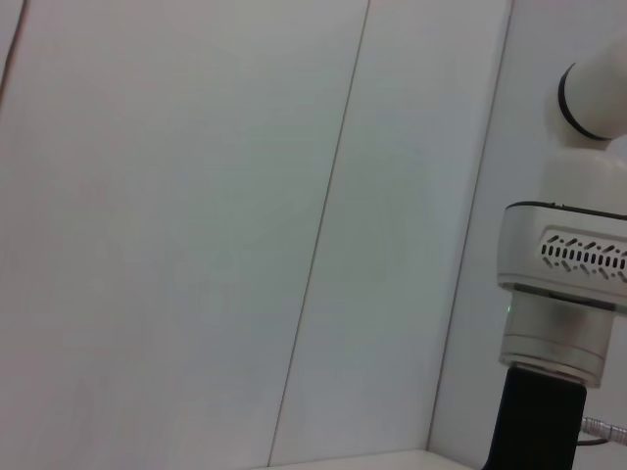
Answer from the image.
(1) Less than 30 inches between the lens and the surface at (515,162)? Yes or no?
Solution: no
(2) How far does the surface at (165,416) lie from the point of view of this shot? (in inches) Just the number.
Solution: 22.9
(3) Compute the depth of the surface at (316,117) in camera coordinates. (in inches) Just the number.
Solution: 27.7
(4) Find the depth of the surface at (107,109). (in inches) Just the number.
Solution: 19.9
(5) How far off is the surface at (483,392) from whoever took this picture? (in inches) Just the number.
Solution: 37.0
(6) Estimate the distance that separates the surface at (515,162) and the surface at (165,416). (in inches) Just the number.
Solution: 27.3
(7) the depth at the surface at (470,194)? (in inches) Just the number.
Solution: 39.7
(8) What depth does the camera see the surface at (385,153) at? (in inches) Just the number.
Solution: 32.1
